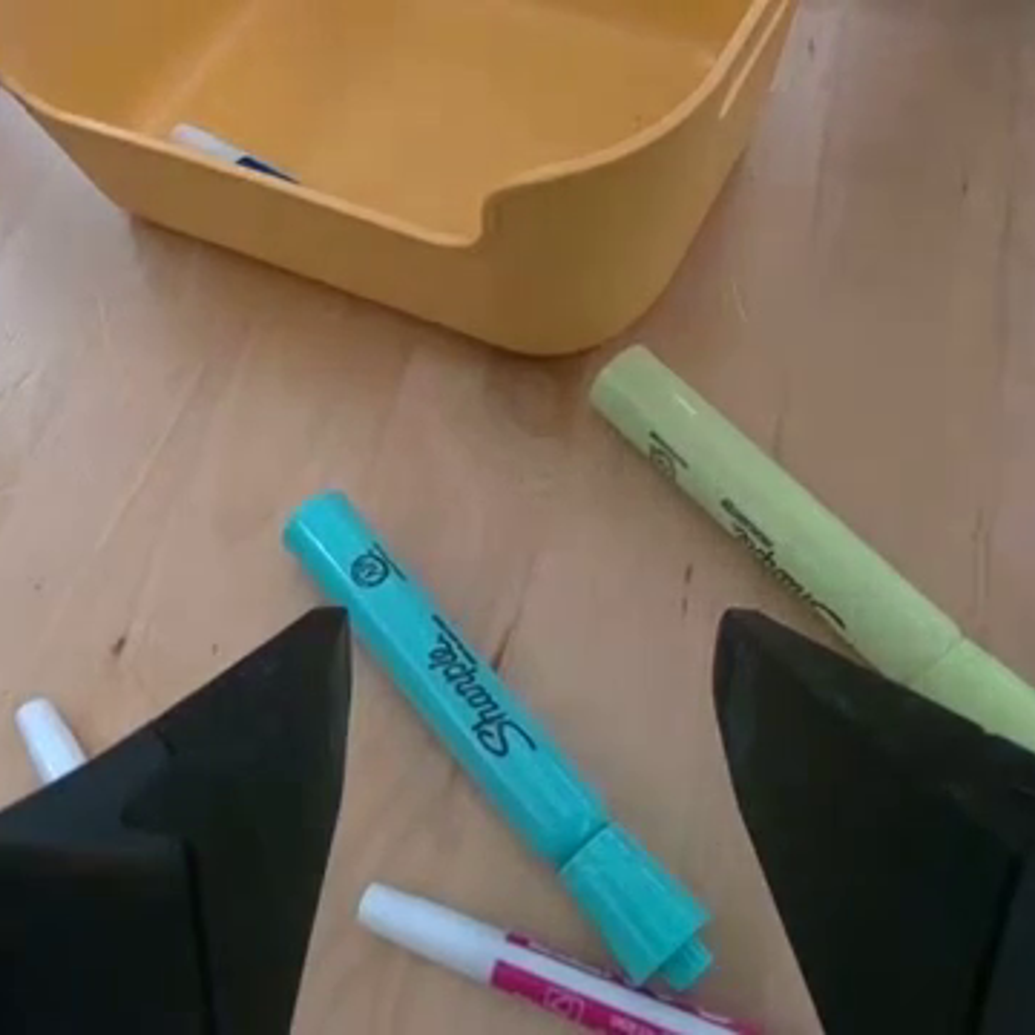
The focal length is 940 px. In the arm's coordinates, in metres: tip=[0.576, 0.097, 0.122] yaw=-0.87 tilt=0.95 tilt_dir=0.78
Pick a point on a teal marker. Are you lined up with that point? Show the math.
Teal marker: pixel (498, 731)
Where the gripper would land if lowered straight down: (544, 851)
Offset right in the picture ≈ -0.008 m
Offset up in the picture ≈ 0.021 m
Picture right, in the arm's axes = (cos(yaw), sin(yaw)) = (cos(-0.87), sin(-0.87)) = (0.645, -0.764)
Picture up, in the arm's axes = (-sin(yaw), cos(yaw)) = (0.764, 0.645)
Move = offset right × picture right + offset up × picture up = -0.008 × (0.645, -0.764) + 0.021 × (0.764, 0.645) = (0.011, 0.020) m
New position = tip + move = (0.576, 0.097) + (0.011, 0.020) = (0.587, 0.117) m
Distance to move = √(0.011² + 0.020²) = 0.023 m
Lined up (within 0.02 m)? 0.023 ≥ 0.02, so no
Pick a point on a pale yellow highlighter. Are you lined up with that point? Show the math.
Pale yellow highlighter: pixel (829, 562)
Where the gripper would land if lowered straight down: (544, 851)
Offset right in the picture ≈ 0.061 m
Offset up in the picture ≈ 0.052 m
Picture right, in the arm's axes = (cos(yaw), sin(yaw)) = (cos(-0.87), sin(-0.87)) = (0.645, -0.764)
Picture up, in the arm's axes = (-sin(yaw), cos(yaw)) = (0.764, 0.645)
Move = offset right × picture right + offset up × picture up = 0.061 × (0.645, -0.764) + 0.052 × (0.764, 0.645) = (0.079, -0.013) m
New position = tip + move = (0.576, 0.097) + (0.079, -0.013) = (0.655, 0.084) m
Distance to move = √(0.079² + (-0.013)²) = 0.080 m
Lined up (within 0.02 m)? 0.080 ≥ 0.02, so no
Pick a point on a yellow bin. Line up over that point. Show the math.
Yellow bin: pixel (386, 145)
Where the gripper would land if lowered straight down: (544, 851)
Offset right in the picture ≈ -0.034 m
Offset up in the picture ≈ 0.201 m
Picture right, in the arm's axes = (cos(yaw), sin(yaw)) = (cos(-0.87), sin(-0.87)) = (0.645, -0.764)
Picture up, in the arm's axes = (-sin(yaw), cos(yaw)) = (0.764, 0.645)
Move = offset right × picture right + offset up × picture up = -0.034 × (0.645, -0.764) + 0.201 × (0.764, 0.645) = (0.132, 0.156) m
New position = tip + move = (0.576, 0.097) + (0.132, 0.156) = (0.708, 0.253) m
Distance to move = √(0.132² + 0.156²) = 0.204 m
Lined up to begin with (within 0.02 m)? 0.204 ≥ 0.02, so no
